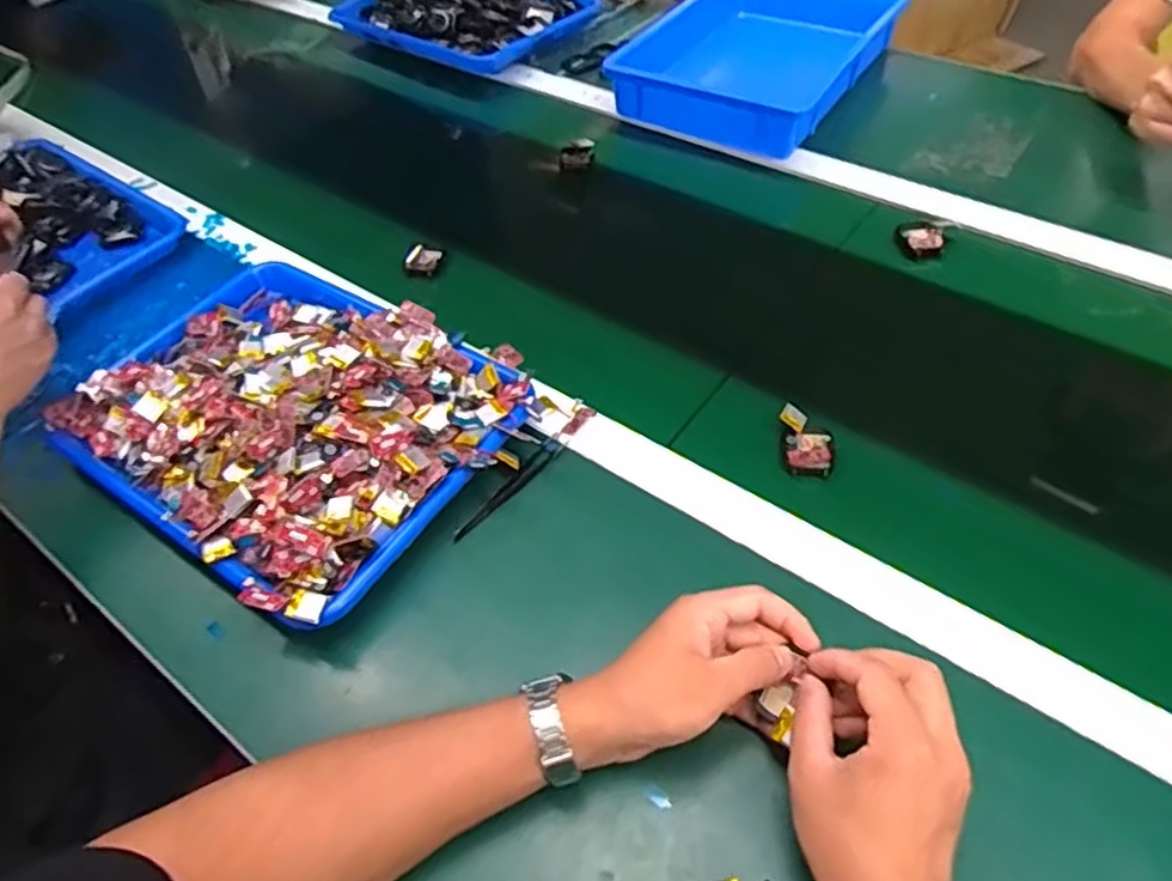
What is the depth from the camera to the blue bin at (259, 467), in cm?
60.7
